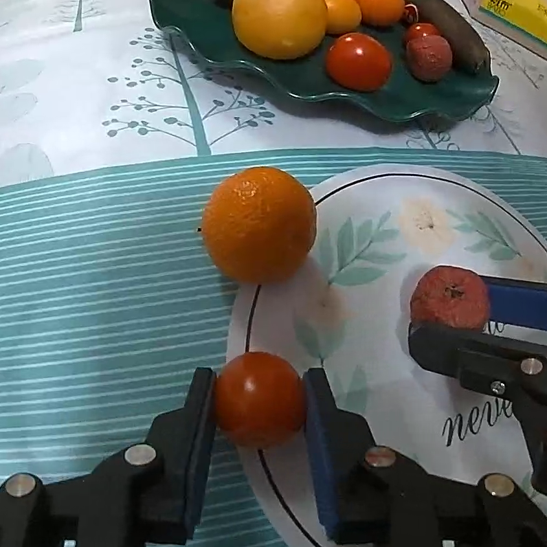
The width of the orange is 4 centimetres.
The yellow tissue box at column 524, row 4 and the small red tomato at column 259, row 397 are 47 centimetres apart.
